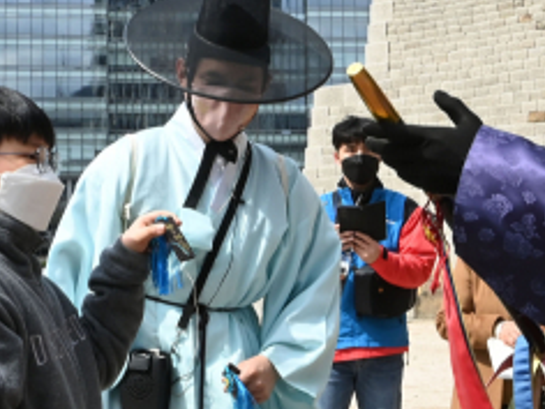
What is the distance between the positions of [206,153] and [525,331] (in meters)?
1.47

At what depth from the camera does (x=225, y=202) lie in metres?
2.83

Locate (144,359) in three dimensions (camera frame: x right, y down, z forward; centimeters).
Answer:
(-30, 37, 266)

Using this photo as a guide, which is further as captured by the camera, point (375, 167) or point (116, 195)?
point (116, 195)

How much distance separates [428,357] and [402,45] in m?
11.0

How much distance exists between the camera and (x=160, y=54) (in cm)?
290

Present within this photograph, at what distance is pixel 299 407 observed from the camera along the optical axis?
280 centimetres

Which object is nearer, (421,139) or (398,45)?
(421,139)

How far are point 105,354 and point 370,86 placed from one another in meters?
1.23

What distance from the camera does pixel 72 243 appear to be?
2.84 meters

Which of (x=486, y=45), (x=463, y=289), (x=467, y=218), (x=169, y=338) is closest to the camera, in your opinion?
(x=467, y=218)

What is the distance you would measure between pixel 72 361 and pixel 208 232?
2.19 ft

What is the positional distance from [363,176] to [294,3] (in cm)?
6820

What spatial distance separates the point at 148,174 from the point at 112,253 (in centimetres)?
44

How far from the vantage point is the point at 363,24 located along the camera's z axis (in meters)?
71.7

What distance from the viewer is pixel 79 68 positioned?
71184 mm

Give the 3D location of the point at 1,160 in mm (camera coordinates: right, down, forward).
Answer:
(-503, -81, 2132)

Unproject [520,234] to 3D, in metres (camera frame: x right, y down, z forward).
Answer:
(0.29, 0.03, 1.24)

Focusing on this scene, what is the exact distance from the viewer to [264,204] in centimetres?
287

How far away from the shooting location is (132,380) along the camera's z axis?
2663 millimetres

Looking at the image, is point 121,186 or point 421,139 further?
point 121,186

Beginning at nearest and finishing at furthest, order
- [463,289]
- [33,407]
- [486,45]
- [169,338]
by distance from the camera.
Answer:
[33,407]
[169,338]
[463,289]
[486,45]

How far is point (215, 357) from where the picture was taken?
2733 millimetres
